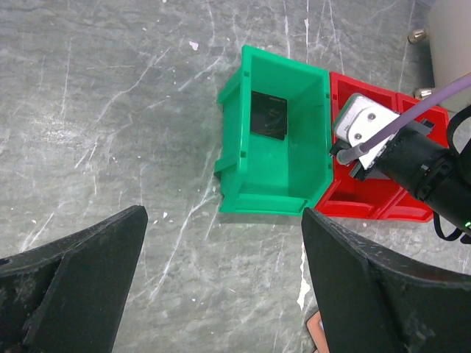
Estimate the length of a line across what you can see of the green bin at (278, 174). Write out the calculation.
Real span ≈ 18.4 cm
Edges: (272, 213), (278, 56)
Span in the image = √((278 − 272)² + (213 − 56)²) = 157 px
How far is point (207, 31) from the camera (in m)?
0.39
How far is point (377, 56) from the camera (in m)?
0.53
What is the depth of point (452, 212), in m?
0.26
